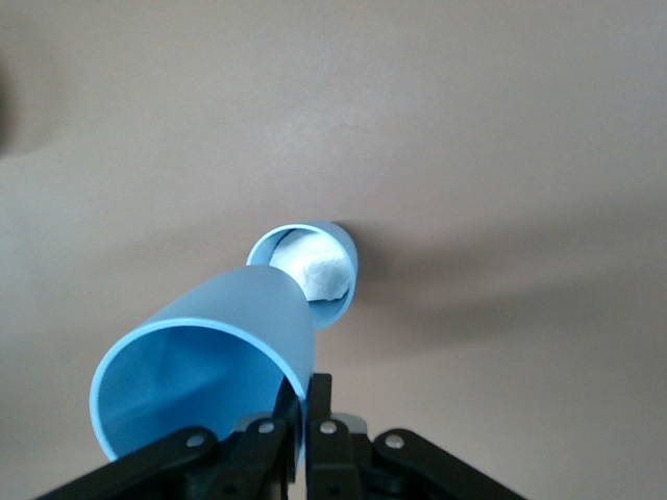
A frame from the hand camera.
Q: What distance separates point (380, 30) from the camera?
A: 34.4 centimeters.
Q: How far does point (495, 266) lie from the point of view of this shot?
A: 36.4 centimeters.
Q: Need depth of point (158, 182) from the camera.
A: 40.1 centimeters.
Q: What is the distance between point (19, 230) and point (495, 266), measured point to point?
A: 49.6 centimeters.
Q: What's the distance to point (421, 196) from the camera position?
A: 36.4 centimeters.
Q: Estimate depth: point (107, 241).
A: 42.1 centimeters.
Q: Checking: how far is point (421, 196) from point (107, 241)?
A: 32.4 centimeters.
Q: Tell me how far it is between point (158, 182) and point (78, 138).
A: 9.7 centimeters.
